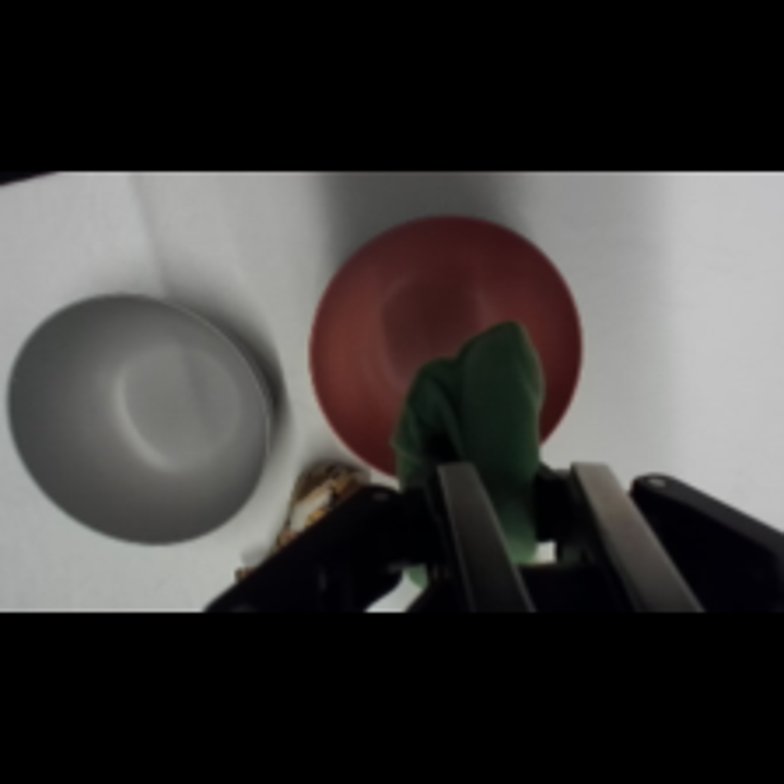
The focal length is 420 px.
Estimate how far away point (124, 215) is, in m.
0.305
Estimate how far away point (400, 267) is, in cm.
30.0
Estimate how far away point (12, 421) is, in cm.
27.8
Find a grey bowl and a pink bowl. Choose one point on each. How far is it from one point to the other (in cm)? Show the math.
Grey bowl: pixel (141, 414), depth ≈ 33.5 cm
Pink bowl: pixel (404, 334), depth ≈ 31.9 cm
Gap across the image ≈ 21.6 cm
Depth gap = 33.5 − 31.9 = 1.6 cm
Distance = √(gap across the image² + depth gap²) = √(21.6² + 1.6²) = 21.7 cm
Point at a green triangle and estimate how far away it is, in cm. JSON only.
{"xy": [474, 418], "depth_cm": 13.0}
